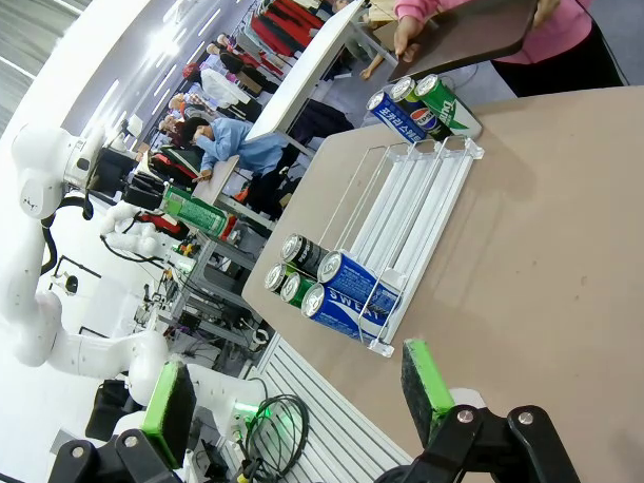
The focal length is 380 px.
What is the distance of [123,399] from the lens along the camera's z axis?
8.741ft

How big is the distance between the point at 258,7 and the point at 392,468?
4.369 m

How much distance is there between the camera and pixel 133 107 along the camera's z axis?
16.136ft

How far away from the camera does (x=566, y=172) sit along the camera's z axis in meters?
0.448

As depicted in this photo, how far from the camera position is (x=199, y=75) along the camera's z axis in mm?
4287

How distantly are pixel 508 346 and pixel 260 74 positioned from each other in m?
5.416

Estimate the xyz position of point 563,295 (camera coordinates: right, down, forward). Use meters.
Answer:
(0.280, 0.061, 0.381)

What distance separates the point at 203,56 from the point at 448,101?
18.715ft

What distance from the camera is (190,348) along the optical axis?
3.365 m

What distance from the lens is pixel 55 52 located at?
3.140 m

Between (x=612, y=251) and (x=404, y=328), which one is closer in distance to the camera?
(x=612, y=251)

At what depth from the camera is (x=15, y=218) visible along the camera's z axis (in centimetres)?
303.9

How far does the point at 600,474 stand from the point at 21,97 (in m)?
4.861

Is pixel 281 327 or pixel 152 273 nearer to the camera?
pixel 281 327

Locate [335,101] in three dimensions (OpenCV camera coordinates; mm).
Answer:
(152, -1573, 4125)

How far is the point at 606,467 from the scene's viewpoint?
9.63 inches

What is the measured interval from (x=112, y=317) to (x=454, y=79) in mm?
3059

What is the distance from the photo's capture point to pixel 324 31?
2491 mm

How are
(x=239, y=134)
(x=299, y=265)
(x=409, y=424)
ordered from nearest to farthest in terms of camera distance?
(x=409, y=424) < (x=299, y=265) < (x=239, y=134)

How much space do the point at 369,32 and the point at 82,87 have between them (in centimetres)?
307.6

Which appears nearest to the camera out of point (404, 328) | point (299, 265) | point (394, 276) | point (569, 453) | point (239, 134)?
point (569, 453)

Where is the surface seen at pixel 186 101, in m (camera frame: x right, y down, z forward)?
(-2.010, -2.079, 5.190)

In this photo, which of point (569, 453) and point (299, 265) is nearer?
point (569, 453)
